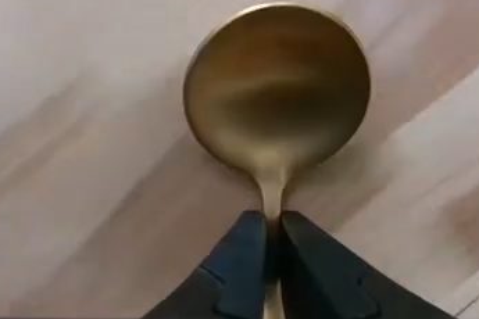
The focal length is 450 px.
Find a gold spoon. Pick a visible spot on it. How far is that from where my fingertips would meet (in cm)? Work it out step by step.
Where the fingertips would meet: pixel (276, 232), depth ≈ 11.0 cm
Gold spoon: pixel (276, 88), depth ≈ 10.1 cm
Ahead = object depth - fingertip depth = 10.1 - 11.0 = -0.9 cm
Right of the fingertips ≈ -0.1 cm
Down from the fingertips ≈ -3.4 cm
Straight-line distance = √(ahead² + right² + down²) = √((-0.9)² + (-0.1)² + (-3.4)²) = 3.5 cm
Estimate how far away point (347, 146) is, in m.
0.108
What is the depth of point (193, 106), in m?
0.100
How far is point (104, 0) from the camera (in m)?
0.100
